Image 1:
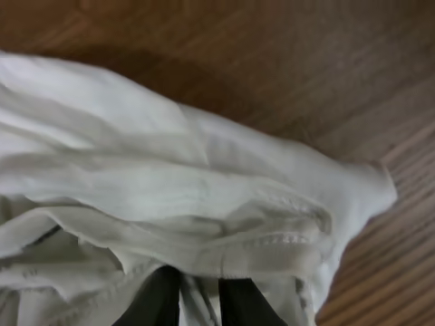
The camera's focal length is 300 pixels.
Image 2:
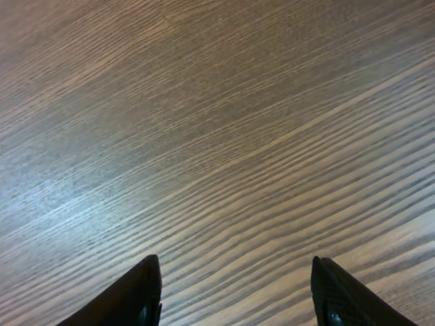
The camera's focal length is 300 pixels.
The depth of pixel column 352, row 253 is twenty-three centimetres.
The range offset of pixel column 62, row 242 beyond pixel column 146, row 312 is eighteen centimetres.
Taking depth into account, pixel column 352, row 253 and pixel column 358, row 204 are four centimetres apart.
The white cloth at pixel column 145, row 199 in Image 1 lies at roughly twelve centimetres from the camera.
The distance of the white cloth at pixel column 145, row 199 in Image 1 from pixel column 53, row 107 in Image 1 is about five centimetres.
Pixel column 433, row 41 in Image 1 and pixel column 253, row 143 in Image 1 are ten centimetres apart.
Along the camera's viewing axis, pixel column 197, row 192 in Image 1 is twelve centimetres out.
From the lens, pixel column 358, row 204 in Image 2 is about twenty-two centimetres away.
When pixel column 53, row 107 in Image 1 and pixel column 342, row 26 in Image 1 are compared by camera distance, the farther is pixel column 342, row 26 in Image 1.
